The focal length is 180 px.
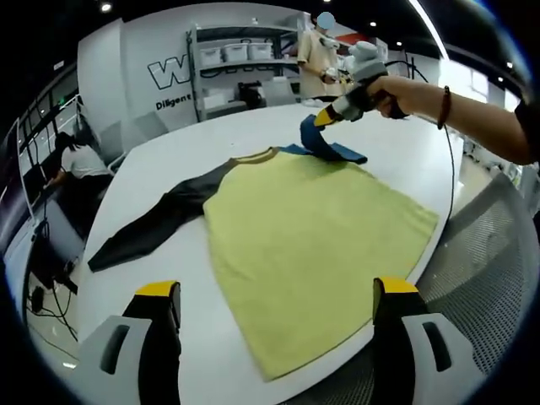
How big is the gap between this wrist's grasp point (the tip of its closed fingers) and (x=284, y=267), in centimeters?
8.7

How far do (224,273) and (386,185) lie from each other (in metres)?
0.346

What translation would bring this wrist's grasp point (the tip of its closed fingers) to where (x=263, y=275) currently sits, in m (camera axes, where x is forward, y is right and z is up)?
(0.075, -0.009, -0.036)

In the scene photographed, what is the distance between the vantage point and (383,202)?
0.930 ft

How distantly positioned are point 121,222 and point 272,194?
1.118 feet

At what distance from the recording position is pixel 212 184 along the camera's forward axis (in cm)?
35.1

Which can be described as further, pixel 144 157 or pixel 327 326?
pixel 144 157

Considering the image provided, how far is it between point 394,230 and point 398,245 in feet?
0.094

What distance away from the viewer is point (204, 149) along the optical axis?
1.808 feet

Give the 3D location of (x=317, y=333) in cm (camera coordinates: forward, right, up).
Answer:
(13.8, 4.3, -12.9)

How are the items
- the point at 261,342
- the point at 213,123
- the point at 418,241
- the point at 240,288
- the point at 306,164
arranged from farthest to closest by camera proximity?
the point at 213,123
the point at 306,164
the point at 418,241
the point at 240,288
the point at 261,342

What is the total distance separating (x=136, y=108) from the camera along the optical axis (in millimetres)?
1645

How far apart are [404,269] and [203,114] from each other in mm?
2224

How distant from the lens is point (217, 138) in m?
0.632

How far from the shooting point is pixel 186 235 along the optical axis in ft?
0.844

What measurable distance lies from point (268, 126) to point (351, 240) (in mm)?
613

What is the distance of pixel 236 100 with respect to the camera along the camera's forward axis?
2065 mm

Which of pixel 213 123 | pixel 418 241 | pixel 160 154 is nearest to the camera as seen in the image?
pixel 418 241

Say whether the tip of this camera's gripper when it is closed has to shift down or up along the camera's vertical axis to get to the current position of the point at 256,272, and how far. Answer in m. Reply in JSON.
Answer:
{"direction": "down", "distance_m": 0.034}

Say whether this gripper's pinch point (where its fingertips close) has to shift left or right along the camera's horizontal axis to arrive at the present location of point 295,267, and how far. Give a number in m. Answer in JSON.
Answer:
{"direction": "right", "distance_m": 0.029}

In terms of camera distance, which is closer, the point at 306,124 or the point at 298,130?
the point at 306,124

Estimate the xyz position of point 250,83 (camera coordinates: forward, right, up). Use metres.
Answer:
(2.415, -0.380, 1.906)

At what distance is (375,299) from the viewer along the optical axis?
0.083m

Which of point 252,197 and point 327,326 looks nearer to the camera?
point 327,326

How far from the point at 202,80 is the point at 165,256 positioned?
2703 mm

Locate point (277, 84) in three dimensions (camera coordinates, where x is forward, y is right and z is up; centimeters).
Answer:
(197.1, 4.4, 152.8)

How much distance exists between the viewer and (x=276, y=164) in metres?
0.403
